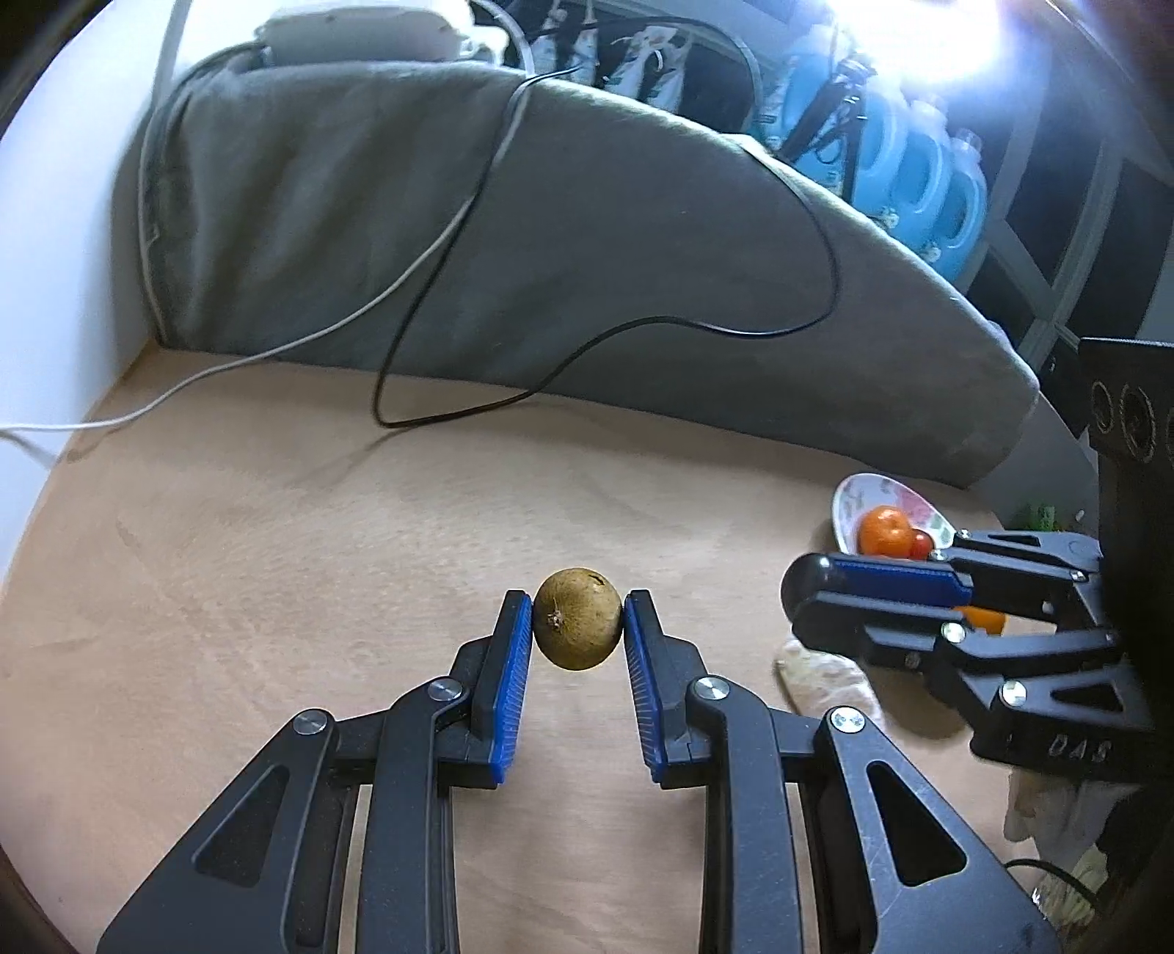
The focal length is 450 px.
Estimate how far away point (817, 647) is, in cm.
11.7
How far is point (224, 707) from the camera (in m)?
0.107
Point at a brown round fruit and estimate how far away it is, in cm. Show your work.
Pixel: (577, 604)
Edges: (577, 568), (577, 669)
Size in the image = 669 - 568 = 101 px
Actual size: about 2.8 cm
Depth = focal length * actual size / size in the image = 450 * 2.8 / 101 = 12.5 cm
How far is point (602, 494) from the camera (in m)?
0.238
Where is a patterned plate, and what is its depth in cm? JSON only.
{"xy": [862, 492], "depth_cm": 27.7}
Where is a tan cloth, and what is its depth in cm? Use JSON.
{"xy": [226, 564], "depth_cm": 14.3}
